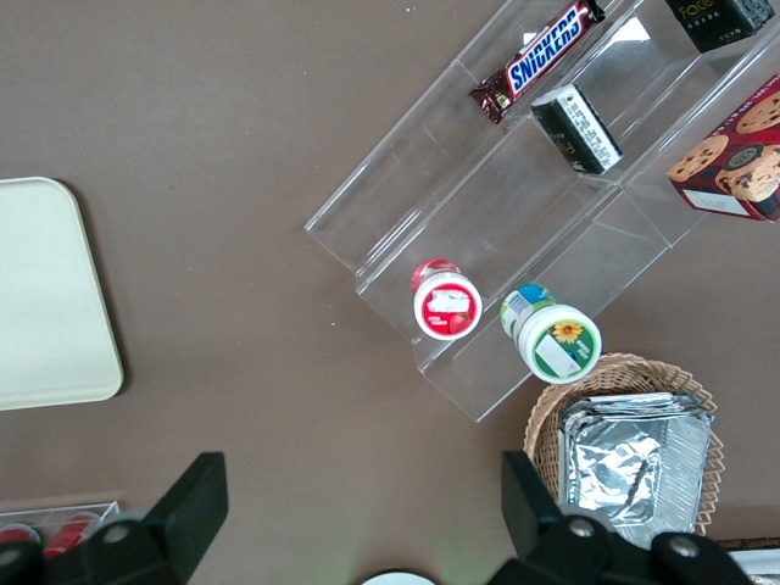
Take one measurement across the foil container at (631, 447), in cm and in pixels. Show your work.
Real size ~ 16.8 cm
Edge pixels: (561, 470), (702, 470)
Size in pixels = 702 - 561 = 141 px
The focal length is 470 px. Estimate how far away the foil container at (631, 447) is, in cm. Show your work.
Depth = focal length * real size / size in pixels = 470 * 16.8 / 141 = 56.0 cm
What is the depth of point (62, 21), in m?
0.466
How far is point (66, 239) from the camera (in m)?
0.522
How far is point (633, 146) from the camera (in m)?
0.479
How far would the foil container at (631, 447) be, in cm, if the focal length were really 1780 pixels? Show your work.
Depth = focal length * real size / size in pixels = 1780 * 16.8 / 141 = 212.1 cm
